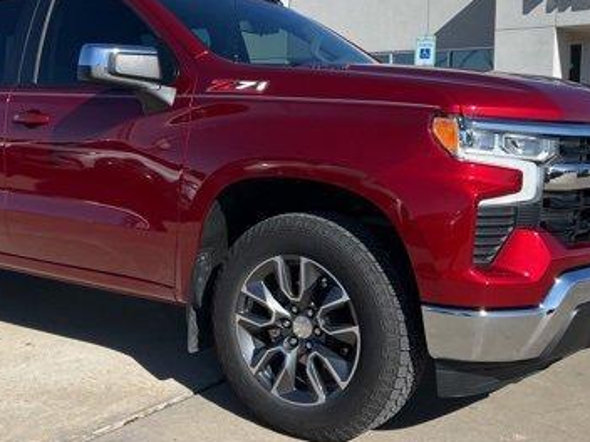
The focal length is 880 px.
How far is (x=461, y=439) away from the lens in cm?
366

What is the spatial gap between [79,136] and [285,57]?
1063mm

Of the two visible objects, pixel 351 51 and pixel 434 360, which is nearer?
pixel 434 360

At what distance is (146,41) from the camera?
13.6 feet

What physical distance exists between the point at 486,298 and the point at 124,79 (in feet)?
5.67

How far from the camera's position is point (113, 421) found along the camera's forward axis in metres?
3.69

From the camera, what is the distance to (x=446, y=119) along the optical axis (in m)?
3.14

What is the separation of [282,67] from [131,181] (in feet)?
2.85

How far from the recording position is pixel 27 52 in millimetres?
4527

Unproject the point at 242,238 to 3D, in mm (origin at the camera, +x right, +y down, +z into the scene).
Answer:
(-221, 73, 3672)

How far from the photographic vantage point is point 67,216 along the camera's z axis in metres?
4.17

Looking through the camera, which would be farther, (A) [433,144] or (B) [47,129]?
(B) [47,129]

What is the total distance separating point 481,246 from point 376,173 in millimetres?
454

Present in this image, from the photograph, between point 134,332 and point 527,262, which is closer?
point 527,262

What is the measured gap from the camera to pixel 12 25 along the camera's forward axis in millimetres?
4720

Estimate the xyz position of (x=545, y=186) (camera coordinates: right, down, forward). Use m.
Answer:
(0.89, -0.12, 3.22)

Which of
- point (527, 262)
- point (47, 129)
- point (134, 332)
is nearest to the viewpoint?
point (527, 262)

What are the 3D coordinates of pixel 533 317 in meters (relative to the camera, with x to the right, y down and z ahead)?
(0.83, 0.33, 3.15)

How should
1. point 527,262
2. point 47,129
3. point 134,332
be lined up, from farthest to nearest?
point 134,332, point 47,129, point 527,262

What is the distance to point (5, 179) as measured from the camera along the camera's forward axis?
443 cm

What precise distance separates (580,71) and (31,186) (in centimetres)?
1670

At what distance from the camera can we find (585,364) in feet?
15.7

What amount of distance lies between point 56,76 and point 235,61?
107 centimetres
